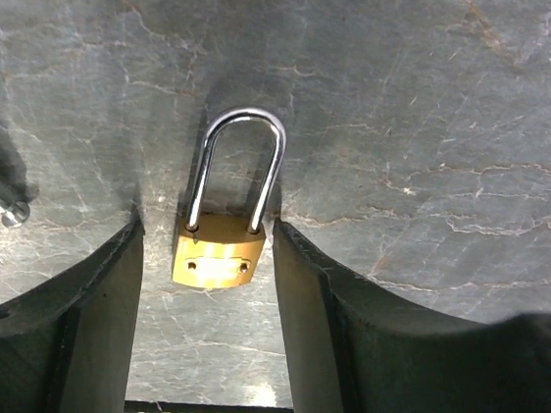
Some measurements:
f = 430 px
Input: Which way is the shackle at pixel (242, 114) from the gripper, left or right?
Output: Right.
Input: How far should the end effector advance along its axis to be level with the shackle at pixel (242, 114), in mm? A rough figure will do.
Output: 10 mm.
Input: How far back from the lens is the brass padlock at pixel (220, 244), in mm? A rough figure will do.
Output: 140 mm.
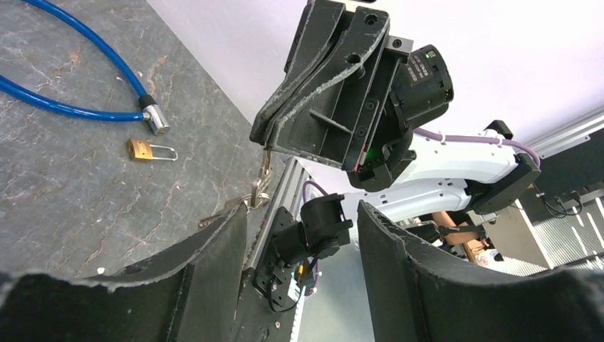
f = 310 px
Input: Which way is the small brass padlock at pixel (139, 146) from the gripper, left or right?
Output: Left.
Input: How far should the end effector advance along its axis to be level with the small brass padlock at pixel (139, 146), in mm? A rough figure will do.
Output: 207 mm.
